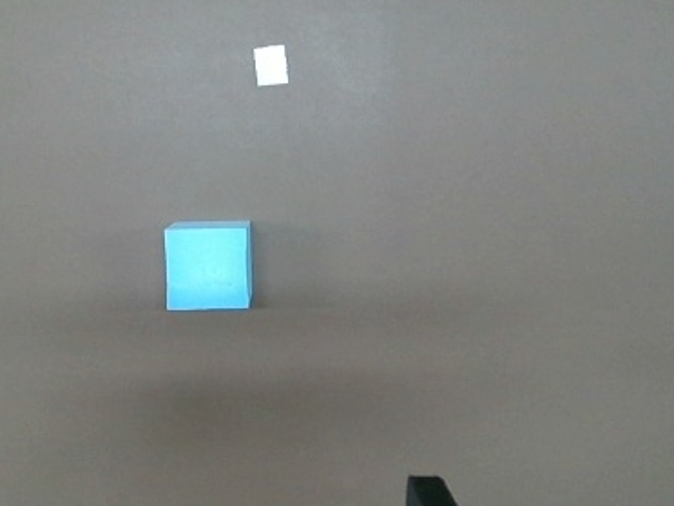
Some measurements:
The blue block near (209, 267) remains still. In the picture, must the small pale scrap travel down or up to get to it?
Down
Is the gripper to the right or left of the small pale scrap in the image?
Left
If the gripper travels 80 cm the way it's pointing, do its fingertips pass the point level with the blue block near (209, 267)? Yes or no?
Yes
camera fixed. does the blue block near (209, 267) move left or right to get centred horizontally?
Right
